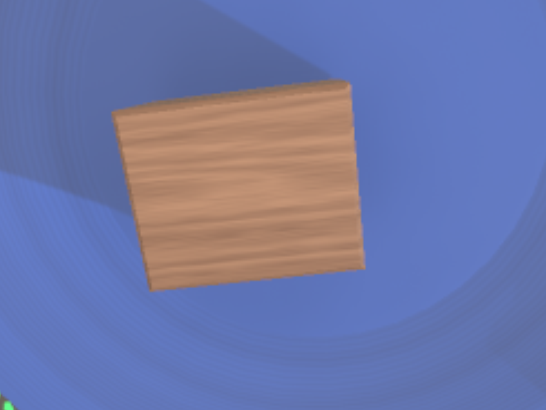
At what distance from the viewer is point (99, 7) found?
0.134m

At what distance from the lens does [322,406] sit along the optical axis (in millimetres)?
147

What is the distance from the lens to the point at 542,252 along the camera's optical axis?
0.138 meters

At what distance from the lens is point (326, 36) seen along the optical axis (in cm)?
13.3

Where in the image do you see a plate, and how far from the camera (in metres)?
[493,116], 0.135 metres

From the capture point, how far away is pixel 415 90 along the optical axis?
0.134 m

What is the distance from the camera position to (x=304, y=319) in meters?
0.149

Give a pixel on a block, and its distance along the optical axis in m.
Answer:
(244,183), 0.105 m

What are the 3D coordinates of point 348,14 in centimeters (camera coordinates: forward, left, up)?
(13.1, -1.8, 4.3)

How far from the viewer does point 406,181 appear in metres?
0.139

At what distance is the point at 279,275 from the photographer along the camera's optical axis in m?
0.109
